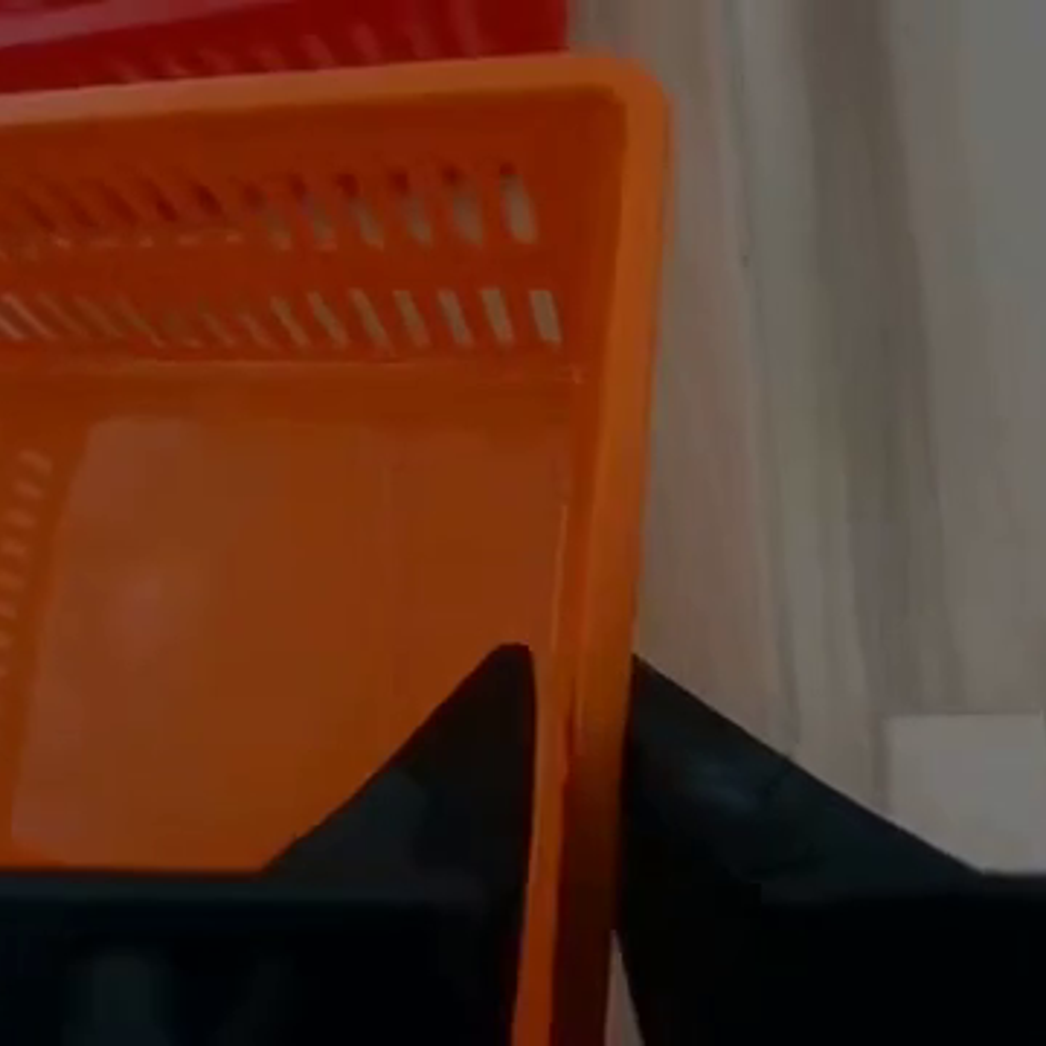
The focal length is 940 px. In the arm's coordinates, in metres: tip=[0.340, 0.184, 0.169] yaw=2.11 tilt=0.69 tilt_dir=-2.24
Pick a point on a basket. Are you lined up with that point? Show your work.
Basket: at (582, 669)
Spot straight below the gripper: (697, 766)
Error right in the image ≈ 0.006 m (as if seen from straight overhead; perspective puts the point's pixel left of the landing spot)
Error up in the image ≈ 0.000 m
Image right, in the arm's axes = (cos(yaw), sin(yaw)) = (cos(2.11), sin(2.11)) = (-0.513, 0.858)
Image up, in the arm's axes = (-sin(yaw), cos(yaw)) = (-0.858, -0.513)
Move = error right × image right + error up × image up = 0.006 × (-0.513, 0.858) + 0.000 × (-0.858, -0.513) = (-0.003, 0.005) m
Goal = tip + move = (0.340, 0.184) + (-0.003, 0.005) = (0.337, 0.189) m
Length of the move = √((-0.003)² + 0.005²) = 0.006 m
Lined up (within 0.02 m)? 0.006 < 0.02, so yes
